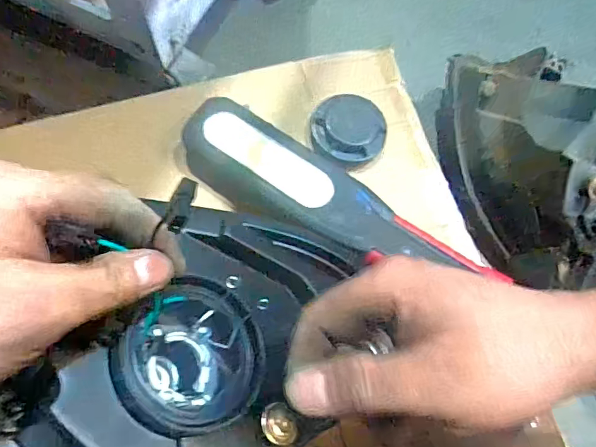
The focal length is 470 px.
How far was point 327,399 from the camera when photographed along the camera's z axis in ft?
0.615

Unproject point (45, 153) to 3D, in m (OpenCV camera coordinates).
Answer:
(-0.235, -0.065, 0.423)

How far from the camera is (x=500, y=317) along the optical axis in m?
0.189

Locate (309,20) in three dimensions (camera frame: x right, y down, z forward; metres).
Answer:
(0.018, -0.315, 0.728)

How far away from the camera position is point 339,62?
466mm

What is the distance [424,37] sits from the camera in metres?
0.731

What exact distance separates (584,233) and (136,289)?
47.4 centimetres

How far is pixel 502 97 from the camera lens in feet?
1.825

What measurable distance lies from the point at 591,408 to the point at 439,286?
0.506 m

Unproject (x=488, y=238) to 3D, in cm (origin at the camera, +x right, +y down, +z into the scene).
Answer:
(23.1, 1.9, 57.9)

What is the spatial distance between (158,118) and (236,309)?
0.252 m

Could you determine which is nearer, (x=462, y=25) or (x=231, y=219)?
(x=231, y=219)

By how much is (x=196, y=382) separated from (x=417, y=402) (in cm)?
13.9

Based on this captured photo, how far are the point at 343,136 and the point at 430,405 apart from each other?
27.8 centimetres

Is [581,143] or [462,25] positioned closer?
[581,143]

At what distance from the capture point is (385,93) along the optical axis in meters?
0.465

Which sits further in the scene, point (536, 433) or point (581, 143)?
point (581, 143)

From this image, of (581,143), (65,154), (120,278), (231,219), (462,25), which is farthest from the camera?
(462,25)

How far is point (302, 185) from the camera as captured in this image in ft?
1.289

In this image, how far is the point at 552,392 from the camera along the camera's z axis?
0.184 meters

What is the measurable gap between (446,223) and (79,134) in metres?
0.354

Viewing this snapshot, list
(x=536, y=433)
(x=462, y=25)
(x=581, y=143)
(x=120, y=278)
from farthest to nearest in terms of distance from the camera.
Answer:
(x=462, y=25), (x=581, y=143), (x=536, y=433), (x=120, y=278)

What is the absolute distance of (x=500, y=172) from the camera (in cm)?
55.1
